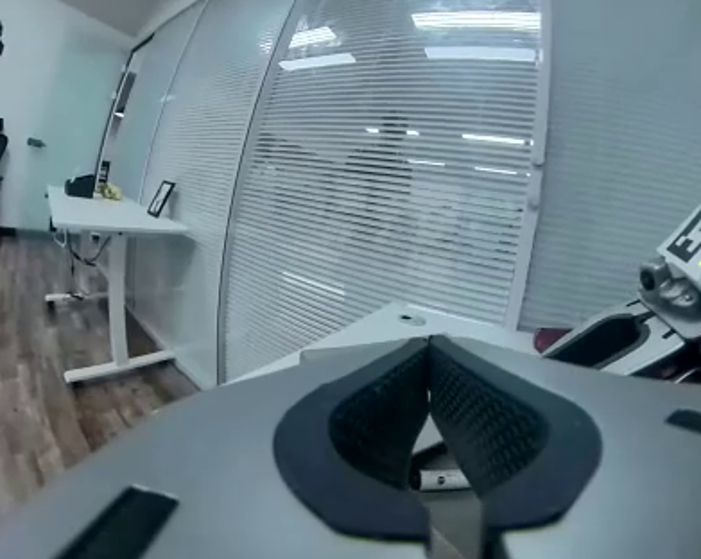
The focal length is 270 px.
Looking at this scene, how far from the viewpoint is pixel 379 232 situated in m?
0.782

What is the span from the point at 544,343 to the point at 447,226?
14.79 inches

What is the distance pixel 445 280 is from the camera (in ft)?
2.288

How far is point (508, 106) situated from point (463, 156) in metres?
0.194

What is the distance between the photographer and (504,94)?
1.746 feet

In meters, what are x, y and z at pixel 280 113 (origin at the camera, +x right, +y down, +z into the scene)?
(-0.308, -0.630, 0.959)

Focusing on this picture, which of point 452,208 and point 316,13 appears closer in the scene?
point 452,208

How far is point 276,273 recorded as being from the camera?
101.9 cm

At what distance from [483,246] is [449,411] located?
2.046 feet

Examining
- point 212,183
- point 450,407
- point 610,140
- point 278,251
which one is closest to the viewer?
point 450,407

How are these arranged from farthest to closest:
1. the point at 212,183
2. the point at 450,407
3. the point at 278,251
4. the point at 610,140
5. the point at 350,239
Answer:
the point at 212,183 → the point at 278,251 → the point at 350,239 → the point at 610,140 → the point at 450,407

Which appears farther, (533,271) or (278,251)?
(278,251)

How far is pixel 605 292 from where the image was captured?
488mm

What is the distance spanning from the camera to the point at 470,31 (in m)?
0.543

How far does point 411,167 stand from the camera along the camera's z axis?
0.705 metres

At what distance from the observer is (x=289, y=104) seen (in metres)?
0.932

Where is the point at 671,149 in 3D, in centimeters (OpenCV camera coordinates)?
(79.3, -28.3, 31.7)

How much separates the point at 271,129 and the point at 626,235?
1.247 meters

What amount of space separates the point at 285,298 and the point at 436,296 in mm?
543

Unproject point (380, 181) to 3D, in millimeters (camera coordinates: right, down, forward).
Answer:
(82, -286, 761)

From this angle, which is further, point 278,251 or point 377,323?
point 278,251

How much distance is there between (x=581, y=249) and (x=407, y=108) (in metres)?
0.641

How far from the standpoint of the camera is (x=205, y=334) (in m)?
1.328
